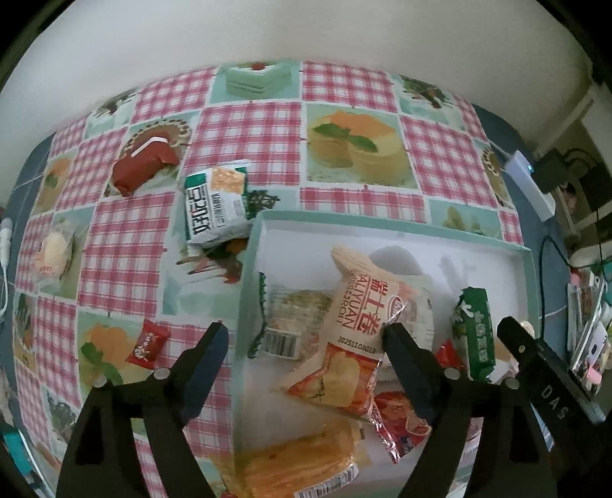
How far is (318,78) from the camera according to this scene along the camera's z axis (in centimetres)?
23.8

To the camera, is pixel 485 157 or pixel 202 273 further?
pixel 485 157

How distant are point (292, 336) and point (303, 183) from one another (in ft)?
0.445

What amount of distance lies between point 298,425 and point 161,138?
12.10 inches

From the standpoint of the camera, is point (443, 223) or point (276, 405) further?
point (443, 223)

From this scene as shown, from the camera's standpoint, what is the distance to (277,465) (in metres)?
0.107

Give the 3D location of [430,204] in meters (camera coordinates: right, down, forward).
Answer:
(0.128, -0.059, 0.210)

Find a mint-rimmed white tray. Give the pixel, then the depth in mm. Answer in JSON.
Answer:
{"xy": [383, 226], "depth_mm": 178}

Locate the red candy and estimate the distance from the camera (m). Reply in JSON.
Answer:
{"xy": [147, 343], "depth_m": 0.150}

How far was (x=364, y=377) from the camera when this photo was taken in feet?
0.363

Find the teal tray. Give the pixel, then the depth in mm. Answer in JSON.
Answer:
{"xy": [253, 245], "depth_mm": 161}

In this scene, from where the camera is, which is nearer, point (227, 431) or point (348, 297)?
point (348, 297)

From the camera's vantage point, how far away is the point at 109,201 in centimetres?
19.7

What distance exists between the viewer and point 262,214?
6.56 inches

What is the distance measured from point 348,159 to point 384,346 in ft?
0.596

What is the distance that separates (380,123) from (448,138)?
10.3 centimetres

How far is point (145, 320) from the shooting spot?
0.167 metres

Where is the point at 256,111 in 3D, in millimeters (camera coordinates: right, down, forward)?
(-57, -175, 229)

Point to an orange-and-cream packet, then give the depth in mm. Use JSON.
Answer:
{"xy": [356, 337], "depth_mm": 114}

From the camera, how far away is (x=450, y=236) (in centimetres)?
18.0

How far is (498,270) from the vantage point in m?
0.193
